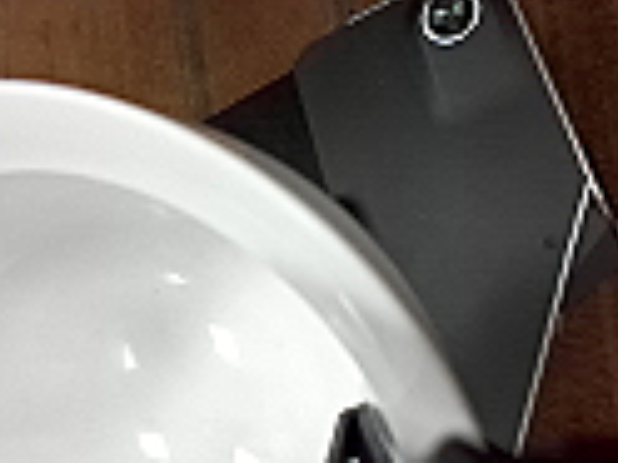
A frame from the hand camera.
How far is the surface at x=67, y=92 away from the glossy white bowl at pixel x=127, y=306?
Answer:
8.4 centimetres
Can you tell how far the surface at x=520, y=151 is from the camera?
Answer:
38.2 centimetres
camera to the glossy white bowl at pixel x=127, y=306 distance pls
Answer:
16.6 centimetres
